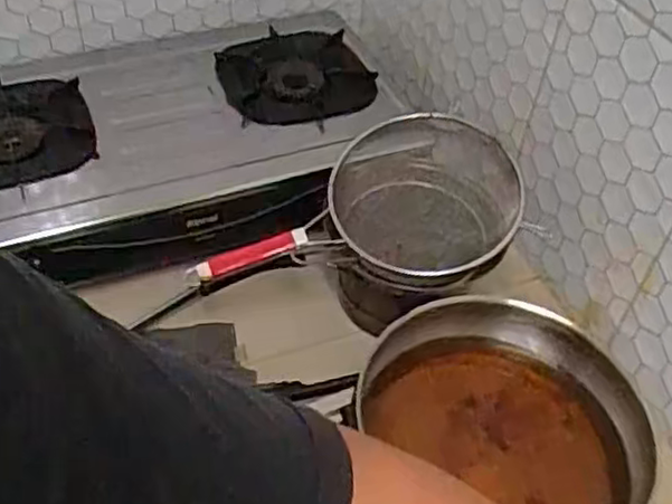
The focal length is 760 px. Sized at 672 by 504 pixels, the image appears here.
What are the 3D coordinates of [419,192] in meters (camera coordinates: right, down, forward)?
(0.107, -0.076, 0.986)

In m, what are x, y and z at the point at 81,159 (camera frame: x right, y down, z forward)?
(-0.342, -0.124, 1.001)

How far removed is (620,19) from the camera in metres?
0.807

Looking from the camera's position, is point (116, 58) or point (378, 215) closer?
point (378, 215)

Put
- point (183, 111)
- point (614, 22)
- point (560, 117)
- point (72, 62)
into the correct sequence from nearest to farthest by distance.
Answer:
point (614, 22)
point (560, 117)
point (183, 111)
point (72, 62)

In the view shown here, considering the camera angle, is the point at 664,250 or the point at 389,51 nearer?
the point at 664,250

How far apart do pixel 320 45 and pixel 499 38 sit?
1.016 feet

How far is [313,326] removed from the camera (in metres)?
0.969

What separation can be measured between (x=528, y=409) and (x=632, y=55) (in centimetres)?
38.0

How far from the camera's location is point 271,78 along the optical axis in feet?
3.493

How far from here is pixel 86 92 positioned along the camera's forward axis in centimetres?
107.3

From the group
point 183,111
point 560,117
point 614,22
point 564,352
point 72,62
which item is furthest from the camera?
point 72,62

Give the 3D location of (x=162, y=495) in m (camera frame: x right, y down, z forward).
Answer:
(-0.067, 0.094, 0.296)

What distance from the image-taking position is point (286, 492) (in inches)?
12.18

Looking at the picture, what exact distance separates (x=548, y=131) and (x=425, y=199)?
174 millimetres

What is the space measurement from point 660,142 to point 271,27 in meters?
0.629

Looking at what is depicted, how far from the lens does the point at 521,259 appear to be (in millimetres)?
1052

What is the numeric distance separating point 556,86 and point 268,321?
45.3cm

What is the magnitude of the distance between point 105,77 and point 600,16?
705 millimetres

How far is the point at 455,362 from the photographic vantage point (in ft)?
2.430

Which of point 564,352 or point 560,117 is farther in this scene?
point 560,117

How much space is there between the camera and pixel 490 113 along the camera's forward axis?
3.542 feet

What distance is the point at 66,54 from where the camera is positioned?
1.197 meters
